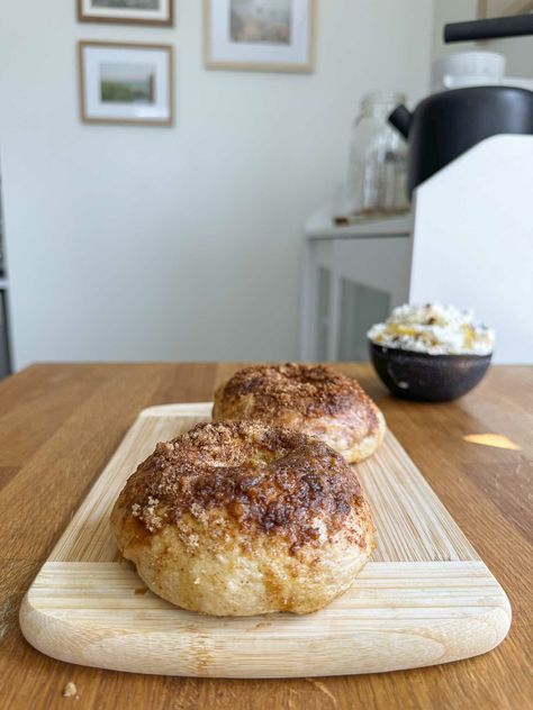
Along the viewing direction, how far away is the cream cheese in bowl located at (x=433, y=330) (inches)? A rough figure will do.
23 in
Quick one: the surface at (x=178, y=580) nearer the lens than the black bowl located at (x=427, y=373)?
yep
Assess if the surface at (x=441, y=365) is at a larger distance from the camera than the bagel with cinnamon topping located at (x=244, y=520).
yep
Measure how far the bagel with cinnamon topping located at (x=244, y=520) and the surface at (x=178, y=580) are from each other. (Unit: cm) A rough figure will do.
4 cm
